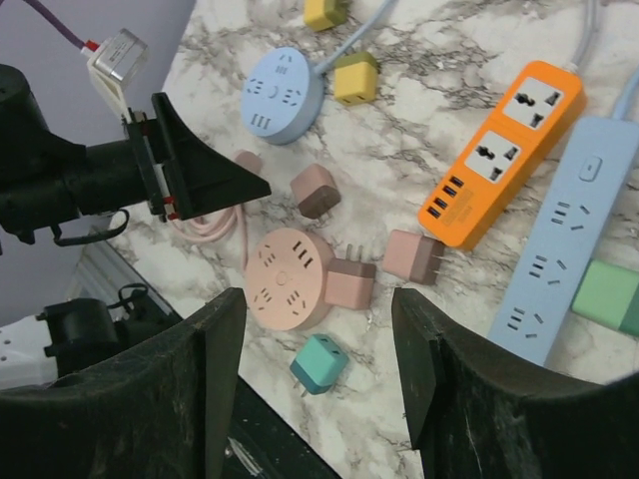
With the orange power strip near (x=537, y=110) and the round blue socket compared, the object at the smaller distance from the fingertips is the orange power strip.
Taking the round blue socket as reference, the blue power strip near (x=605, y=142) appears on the right side in the photo.
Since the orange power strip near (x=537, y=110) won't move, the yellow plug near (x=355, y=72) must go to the right in the image to meet it.
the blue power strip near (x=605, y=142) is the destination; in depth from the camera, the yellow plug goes closer
